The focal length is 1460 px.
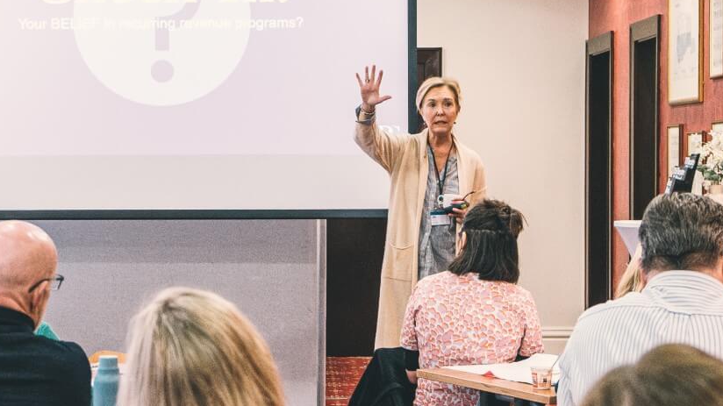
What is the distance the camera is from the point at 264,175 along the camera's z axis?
24.4ft

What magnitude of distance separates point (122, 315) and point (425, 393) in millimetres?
2832

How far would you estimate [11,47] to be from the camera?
7.37 m

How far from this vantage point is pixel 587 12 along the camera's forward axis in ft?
38.5

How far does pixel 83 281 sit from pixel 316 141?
1.46 m

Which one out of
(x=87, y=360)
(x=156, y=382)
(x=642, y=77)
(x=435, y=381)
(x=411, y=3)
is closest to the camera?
(x=156, y=382)

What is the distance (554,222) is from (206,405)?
973 centimetres

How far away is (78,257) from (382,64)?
190cm

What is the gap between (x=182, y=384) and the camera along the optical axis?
87.4 inches

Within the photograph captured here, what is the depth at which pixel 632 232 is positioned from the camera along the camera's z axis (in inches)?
298

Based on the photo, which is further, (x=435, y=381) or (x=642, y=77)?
(x=642, y=77)

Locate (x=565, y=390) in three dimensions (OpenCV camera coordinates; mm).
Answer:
(486, 449, 3522)

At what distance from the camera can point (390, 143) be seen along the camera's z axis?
704 centimetres

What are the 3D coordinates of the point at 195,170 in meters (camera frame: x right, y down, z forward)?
(-0.85, -0.17, 7.43)

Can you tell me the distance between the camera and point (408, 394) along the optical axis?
17.2ft

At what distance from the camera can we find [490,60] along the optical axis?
11.8 meters

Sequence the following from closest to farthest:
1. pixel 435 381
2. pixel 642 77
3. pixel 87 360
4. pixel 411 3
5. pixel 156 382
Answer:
pixel 156 382 → pixel 87 360 → pixel 435 381 → pixel 411 3 → pixel 642 77

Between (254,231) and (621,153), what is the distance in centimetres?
376

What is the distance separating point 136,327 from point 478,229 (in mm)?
3062

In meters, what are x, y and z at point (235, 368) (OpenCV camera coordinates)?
(-0.20, 0.26, 2.25)

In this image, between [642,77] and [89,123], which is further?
[642,77]

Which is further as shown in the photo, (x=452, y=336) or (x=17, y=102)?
(x=17, y=102)

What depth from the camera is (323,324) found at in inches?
302
